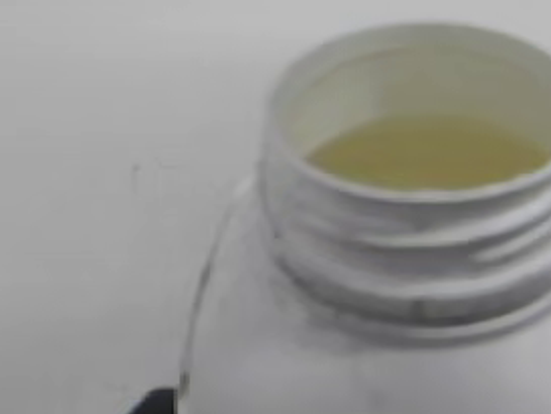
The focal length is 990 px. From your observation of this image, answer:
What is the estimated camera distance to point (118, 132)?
1.111ft

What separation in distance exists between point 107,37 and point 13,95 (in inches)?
1.98

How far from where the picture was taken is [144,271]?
0.279 m

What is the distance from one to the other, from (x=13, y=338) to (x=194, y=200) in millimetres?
67

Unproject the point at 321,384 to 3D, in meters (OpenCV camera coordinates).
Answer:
(0.005, 0.018, 0.099)

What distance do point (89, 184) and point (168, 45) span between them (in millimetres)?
92

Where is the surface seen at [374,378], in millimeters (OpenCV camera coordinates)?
(10, 17, 98)

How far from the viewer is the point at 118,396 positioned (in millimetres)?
242

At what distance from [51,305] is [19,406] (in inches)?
1.37

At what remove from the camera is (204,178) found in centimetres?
31.3

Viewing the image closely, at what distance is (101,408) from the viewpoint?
0.787ft

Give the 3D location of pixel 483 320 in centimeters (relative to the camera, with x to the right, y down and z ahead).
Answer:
(2.0, 1.1, 9.5)

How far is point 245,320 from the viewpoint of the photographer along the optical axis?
0.106 m

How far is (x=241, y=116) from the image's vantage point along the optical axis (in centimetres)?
34.2

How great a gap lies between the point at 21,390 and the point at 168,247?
2.30 inches

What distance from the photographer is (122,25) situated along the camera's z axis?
405 mm

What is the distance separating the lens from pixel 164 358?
251 millimetres
